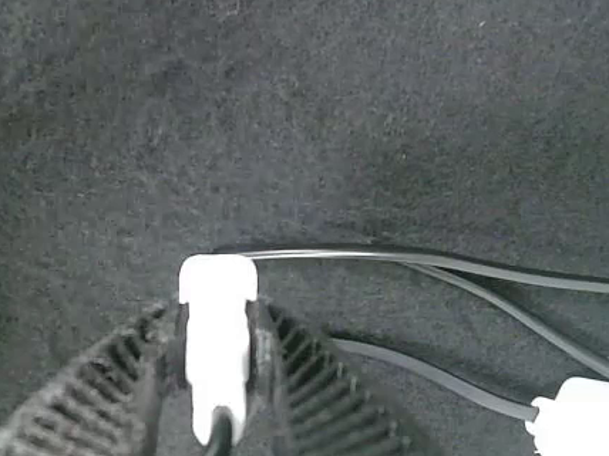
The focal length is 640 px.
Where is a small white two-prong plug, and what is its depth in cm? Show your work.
Location: (218, 347)
Edge pixels: (218, 254), (218, 406)
Span in the image = 406 - 254 = 152 px
Real span ≈ 3.1 cm
Distance = focal length · real span / span in the image = 640 · 3.1 / 152 = 13.1 cm
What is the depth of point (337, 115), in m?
0.181
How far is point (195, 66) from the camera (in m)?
0.178
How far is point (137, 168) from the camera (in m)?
0.187
